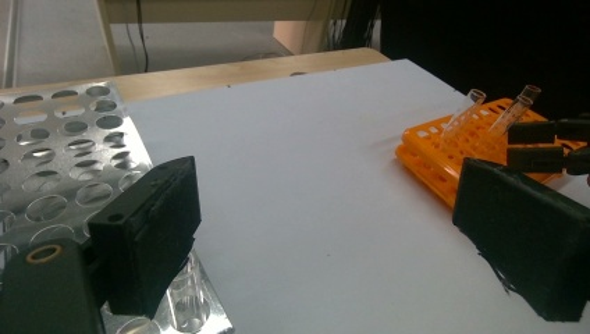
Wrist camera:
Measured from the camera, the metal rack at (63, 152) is 8.0 in away.
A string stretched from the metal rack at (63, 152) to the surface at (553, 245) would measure 10.0 in.
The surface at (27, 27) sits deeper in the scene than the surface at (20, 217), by 65.0 in.
